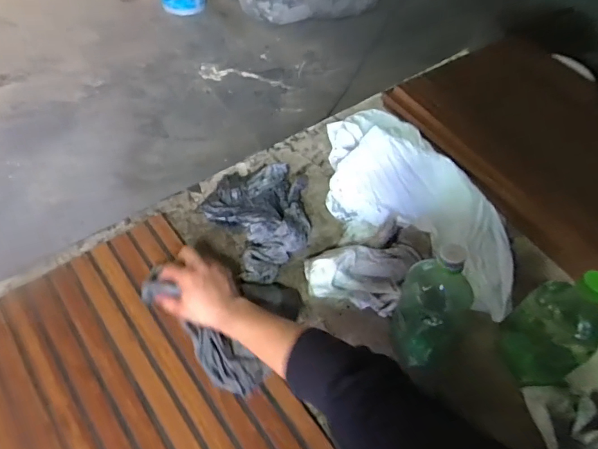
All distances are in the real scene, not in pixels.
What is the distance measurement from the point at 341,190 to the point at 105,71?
77.15 inches

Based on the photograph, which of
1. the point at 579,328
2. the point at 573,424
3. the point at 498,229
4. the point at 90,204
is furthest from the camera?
the point at 90,204

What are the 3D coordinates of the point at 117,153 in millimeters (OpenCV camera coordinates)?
(-799, -314, 1882)

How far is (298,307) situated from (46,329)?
0.344 meters

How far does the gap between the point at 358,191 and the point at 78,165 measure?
1521 mm

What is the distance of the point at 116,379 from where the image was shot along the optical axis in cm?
54.9

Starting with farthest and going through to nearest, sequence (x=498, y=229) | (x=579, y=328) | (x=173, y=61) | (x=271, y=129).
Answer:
(x=173, y=61) > (x=271, y=129) > (x=498, y=229) > (x=579, y=328)

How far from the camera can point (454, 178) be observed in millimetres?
684

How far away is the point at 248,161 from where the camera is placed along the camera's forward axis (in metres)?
0.795

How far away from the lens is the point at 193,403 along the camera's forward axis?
536 mm

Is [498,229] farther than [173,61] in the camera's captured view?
No

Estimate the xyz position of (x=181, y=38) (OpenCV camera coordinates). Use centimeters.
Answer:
(-67.3, -106.2, 243.1)

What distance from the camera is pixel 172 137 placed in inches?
77.80

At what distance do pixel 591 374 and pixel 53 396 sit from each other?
756mm

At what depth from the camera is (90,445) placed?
1.646ft

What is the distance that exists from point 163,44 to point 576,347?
8.069ft

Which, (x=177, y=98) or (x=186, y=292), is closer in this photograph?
(x=186, y=292)

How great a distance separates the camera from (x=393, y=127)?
0.843 meters

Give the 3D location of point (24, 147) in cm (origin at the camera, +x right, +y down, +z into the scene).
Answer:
(-120.2, -33.6, 186.3)

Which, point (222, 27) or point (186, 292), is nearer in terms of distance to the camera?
point (186, 292)

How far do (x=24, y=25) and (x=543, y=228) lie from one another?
2.595 meters

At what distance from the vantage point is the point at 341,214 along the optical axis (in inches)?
28.52

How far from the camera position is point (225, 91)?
2141 millimetres
